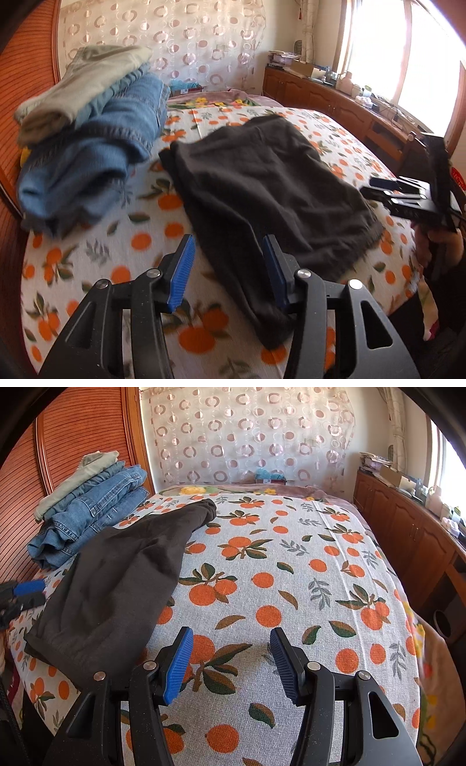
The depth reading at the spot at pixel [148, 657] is 12.1 cm.
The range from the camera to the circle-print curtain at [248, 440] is 142.9 cm.
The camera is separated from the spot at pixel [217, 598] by 16.1 cm.
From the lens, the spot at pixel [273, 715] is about 9.1 cm away.
